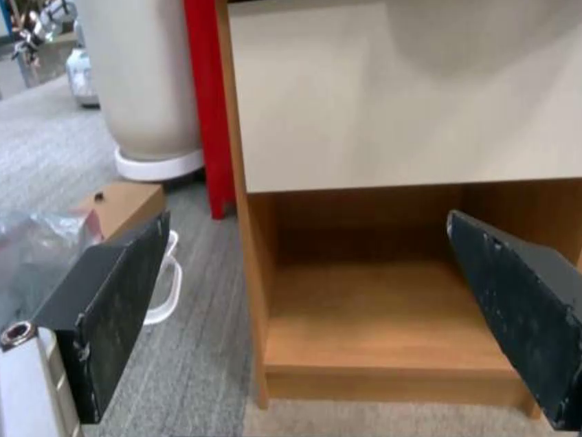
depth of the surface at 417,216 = 28.0 in.
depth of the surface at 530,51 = 11.8 in.
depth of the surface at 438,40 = 11.7 in.
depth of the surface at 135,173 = 39.6 in.
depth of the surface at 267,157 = 13.7 in.
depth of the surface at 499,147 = 13.2 in.
